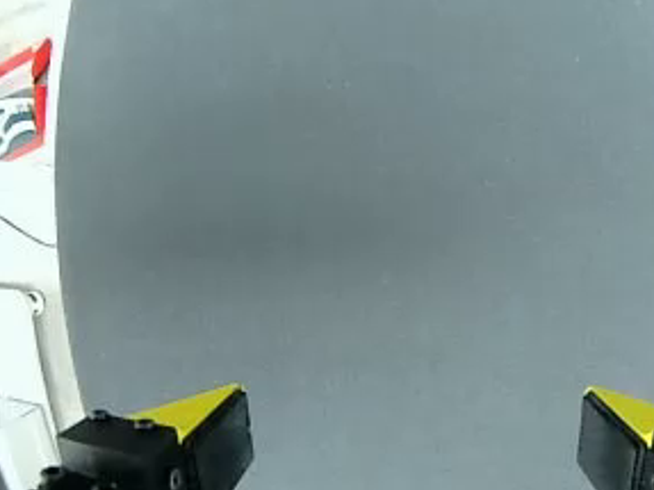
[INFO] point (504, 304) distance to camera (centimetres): 30.2
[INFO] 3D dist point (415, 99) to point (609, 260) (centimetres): 17.2
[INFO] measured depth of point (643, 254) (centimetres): 28.1
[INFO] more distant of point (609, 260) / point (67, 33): point (67, 33)
